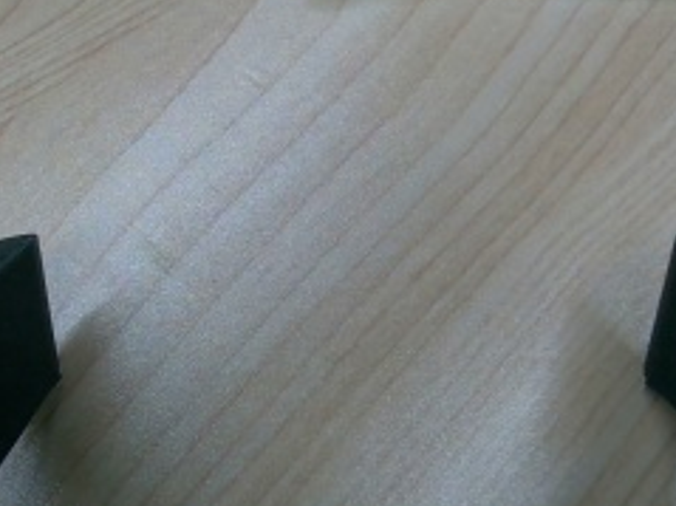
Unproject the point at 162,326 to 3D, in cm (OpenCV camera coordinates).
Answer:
(-2.8, 1.2, 9.6)

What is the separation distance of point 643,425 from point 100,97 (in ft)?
0.35

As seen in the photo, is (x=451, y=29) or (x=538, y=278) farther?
(x=451, y=29)

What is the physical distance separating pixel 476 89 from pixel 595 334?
0.165 feet

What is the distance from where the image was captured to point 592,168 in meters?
0.11

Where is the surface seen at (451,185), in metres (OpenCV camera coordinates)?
(0.020, -0.012, 0.109)

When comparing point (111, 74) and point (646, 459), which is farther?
point (111, 74)

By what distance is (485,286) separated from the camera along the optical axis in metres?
0.10

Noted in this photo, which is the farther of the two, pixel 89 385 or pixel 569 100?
pixel 569 100

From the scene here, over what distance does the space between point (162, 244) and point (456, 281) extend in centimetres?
4.9

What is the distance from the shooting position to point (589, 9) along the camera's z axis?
12.8 centimetres

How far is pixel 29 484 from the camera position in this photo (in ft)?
0.28

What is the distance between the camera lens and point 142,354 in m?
0.09

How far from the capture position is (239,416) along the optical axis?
0.09 m

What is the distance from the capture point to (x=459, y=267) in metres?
0.10

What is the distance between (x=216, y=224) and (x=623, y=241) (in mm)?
69

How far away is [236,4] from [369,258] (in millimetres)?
62

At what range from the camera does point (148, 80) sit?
0.378 ft

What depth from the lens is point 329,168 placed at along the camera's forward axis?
0.359 ft

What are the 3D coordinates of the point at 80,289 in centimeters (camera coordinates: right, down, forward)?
(-4.2, 0.6, 9.7)

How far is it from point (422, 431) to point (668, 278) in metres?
0.04
